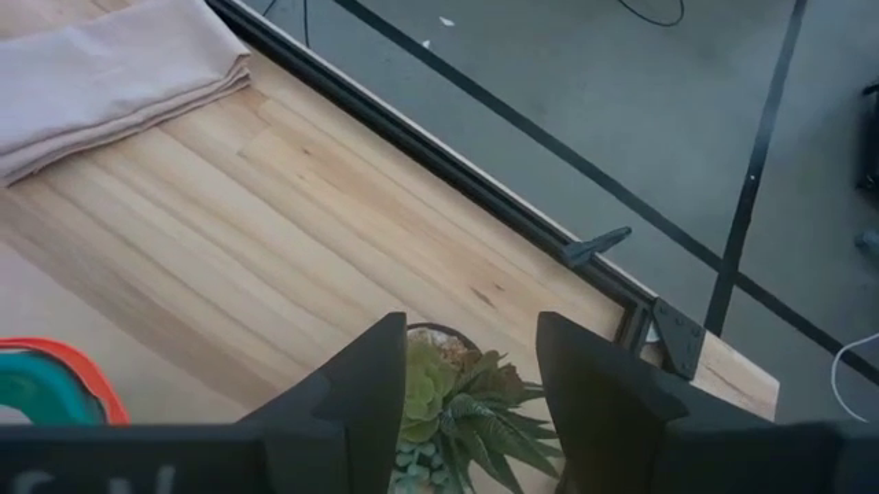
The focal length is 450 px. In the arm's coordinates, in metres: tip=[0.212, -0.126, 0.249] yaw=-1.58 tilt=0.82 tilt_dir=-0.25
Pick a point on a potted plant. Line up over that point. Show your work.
Potted plant: at (464, 426)
Spot straight below the gripper: (365, 411)
Gap right in the image ~ 0.052 m
Gap up in the image ~ -0.015 m
Image right, in the arm's axes = (cos(yaw), sin(yaw)) = (cos(-1.58), sin(-1.58)) = (-0.009, -1.000)
Image up, in the arm's axes = (-sin(yaw), cos(yaw)) = (1.000, -0.009)
Move = gap right * image right + gap up * image up = 0.052 * (-0.009, -1.000) + (-0.015) * (1.000, -0.009) = (-0.015, -0.052) m
Target = tip + move = (0.212, -0.126) + (-0.015, -0.052) = (0.197, -0.178) m
Distance to move = sqrt((-0.015)**2 + (-0.052)**2) = 0.054 m
Lined up to begin with (within 0.02 m)? 0.054 >= 0.02, so no
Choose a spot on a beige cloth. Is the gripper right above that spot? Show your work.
Beige cloth: at (105, 76)
Spot straight below the gripper: (365, 411)
Gap right in the image ~ -0.248 m
Gap up in the image ~ 0.268 m
Image right, in the arm's axes = (cos(yaw), sin(yaw)) = (cos(-1.58), sin(-1.58)) = (-0.009, -1.000)
Image up, in the arm's axes = (-sin(yaw), cos(yaw)) = (1.000, -0.009)
Move = gap right * image right + gap up * image up = -0.248 * (-0.009, -1.000) + 0.268 * (1.000, -0.009) = (0.270, 0.246) m
Target = tip + move = (0.212, -0.126) + (0.270, 0.246) = (0.482, 0.120) m
Distance to move = sqrt(0.270**2 + 0.246**2) = 0.365 m
Lined up (within 0.02 m)? 0.365 >= 0.02, so no
